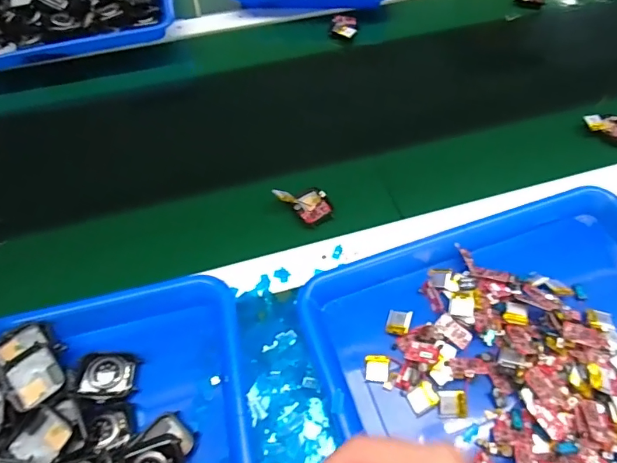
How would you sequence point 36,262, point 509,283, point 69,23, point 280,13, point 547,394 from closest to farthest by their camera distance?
point 547,394, point 509,283, point 36,262, point 69,23, point 280,13

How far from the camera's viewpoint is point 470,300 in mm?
381

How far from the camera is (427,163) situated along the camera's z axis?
54.4 centimetres

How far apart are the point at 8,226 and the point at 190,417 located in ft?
1.025

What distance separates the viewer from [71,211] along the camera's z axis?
705 mm

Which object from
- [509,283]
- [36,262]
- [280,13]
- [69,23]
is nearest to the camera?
[509,283]

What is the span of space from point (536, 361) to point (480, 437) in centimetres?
7.4

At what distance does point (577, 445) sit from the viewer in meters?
0.329

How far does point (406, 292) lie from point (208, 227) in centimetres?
22.6

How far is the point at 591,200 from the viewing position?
42.2 centimetres

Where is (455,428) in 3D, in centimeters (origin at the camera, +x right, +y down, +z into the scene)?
(11.4, 15.1, 34.8)

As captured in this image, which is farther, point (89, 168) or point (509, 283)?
point (89, 168)

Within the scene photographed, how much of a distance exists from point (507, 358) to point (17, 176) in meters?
0.661

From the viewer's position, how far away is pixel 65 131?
0.664m

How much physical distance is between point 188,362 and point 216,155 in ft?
1.310

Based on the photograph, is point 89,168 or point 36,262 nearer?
point 36,262

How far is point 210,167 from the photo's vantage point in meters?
0.723

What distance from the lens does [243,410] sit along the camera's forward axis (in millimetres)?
363

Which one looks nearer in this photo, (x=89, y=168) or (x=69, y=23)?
(x=69, y=23)

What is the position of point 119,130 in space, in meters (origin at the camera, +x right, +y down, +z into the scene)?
(-0.275, -0.150, 0.688)

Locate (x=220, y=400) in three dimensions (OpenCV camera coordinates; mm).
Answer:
(-68, 134, 376)

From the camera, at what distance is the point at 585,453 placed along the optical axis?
12.99 inches

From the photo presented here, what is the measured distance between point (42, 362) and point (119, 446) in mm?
89
